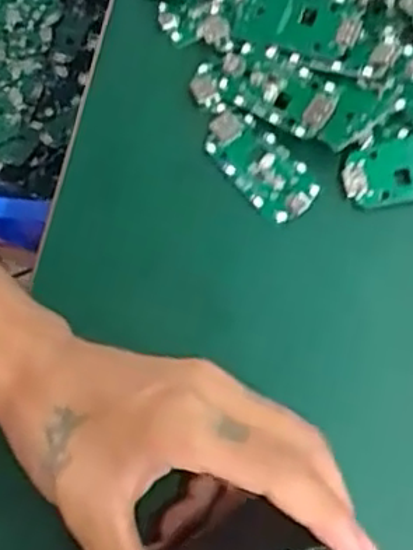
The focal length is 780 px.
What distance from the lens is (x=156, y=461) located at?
0.280 m

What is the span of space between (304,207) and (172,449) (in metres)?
0.152

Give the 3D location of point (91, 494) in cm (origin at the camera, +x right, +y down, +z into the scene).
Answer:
(-4.3, 8.2, 28.9)

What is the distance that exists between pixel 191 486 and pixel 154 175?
0.160 m

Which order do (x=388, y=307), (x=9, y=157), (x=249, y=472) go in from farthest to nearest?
(x=9, y=157)
(x=388, y=307)
(x=249, y=472)

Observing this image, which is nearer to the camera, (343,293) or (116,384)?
(116,384)

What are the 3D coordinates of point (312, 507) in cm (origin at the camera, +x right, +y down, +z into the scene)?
(3.5, 7.8, 26.5)

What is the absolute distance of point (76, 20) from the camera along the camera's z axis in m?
0.830

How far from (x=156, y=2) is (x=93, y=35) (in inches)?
17.25

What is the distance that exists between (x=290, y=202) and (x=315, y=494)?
15.6 centimetres

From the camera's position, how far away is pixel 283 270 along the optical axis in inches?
14.88

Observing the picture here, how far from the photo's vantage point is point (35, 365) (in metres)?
0.303

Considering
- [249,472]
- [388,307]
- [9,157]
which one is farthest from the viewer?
[9,157]

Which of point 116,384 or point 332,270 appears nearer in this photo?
point 116,384

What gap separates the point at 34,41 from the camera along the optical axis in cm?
82.4

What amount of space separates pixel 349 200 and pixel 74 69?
0.530 meters

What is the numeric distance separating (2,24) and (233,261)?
22.29 inches

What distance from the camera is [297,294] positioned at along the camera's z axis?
14.87 inches

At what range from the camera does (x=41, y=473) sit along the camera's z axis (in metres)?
0.297

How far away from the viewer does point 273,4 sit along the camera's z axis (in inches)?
15.51

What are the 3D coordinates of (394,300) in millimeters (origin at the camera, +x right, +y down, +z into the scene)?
(88, 12, 371)

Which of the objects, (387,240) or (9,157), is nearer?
(387,240)

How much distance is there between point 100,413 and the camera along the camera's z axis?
0.944 ft
